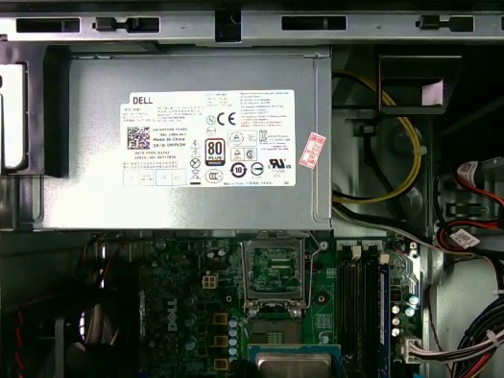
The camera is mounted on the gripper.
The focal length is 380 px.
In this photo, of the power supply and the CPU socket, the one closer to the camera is the power supply.
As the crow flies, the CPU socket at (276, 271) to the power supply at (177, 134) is 167 mm.
